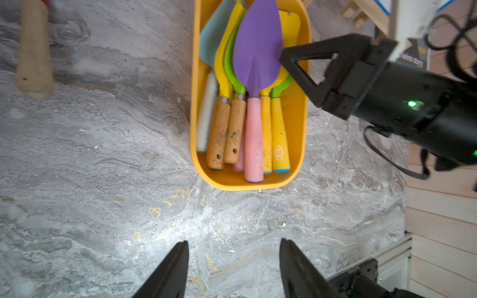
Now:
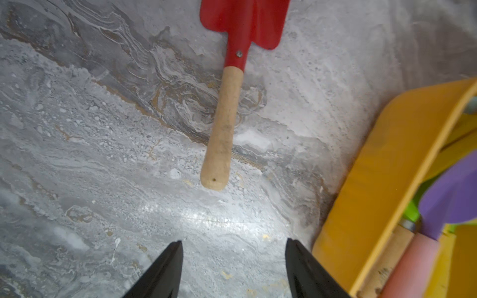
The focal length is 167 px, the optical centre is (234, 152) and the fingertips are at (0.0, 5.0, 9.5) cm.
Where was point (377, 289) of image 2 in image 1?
[233, 149]
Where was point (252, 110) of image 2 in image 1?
[79, 41]
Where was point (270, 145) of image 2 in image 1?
[112, 69]
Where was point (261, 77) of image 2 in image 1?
[75, 11]
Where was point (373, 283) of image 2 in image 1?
[230, 146]
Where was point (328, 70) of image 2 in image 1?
[137, 0]
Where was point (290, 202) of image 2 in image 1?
[154, 116]
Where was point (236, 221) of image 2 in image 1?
[108, 145]
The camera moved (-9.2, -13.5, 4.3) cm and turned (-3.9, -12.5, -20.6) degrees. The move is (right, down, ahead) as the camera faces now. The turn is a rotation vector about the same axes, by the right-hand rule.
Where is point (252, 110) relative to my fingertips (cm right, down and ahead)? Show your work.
Same point in image 1: (79, 41)
Lens distortion: small
Without the rotation = (79, 41) rotated by (3.9, 12.5, 20.6) degrees = (173, 2)
Disparity in y = 2 - 110 = -108 px
Pixels from centre = 2 - 152 = -150 px
Depth = (focal length * move down - pixels from centre * move ahead) / disparity = (167 * (-13.5) - (-150) * 4.3) / (-108) = (-2254.5 - (-645)) / (-108) = -1609.5 / (-108) = 14.9 cm
Right of the camera ≈ 1.7 cm
Down from the camera ≈ -3.4 cm
Offset = (right, down, depth) - fingertips = (1.7, -3.4, 14.9) - (0.0, 5.0, 9.5) = (1.7, -8.4, 5.4) cm
Is that point where the fingertips would close? no
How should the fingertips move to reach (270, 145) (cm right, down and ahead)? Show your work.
Same point in image 1: (112, 69)
Lens distortion: small
Without the rotation = (112, 69) rotated by (3.9, 12.5, 20.6) degrees = (191, 34)
Disparity in y = 34 - 145 = -111 px
Pixels from centre = 34 - 152 = -118 px
Depth = (focal length * move down - pixels from centre * move ahead) / disparity = (167 * (-13.5) - (-118) * 4.3) / (-111) = (-2254.5 - (-507.4)) / (-111) = -1747.1 / (-111) = 15.7 cm
Right of the camera = (x - centre x) * depth / focal length = (270 - 234) * 15.7 / 167 = 3.4 cm
Down from the camera = (y - centre y) * depth / focal length = (145 - 152) * 15.7 / 167 = -0.7 cm
Offset = (right, down, depth) - fingertips = (3.4, -0.7, 15.7) - (0.0, 5.0, 9.5) = (3.4, -5.7, 6.2) cm
Is that point where the fingertips would close? no
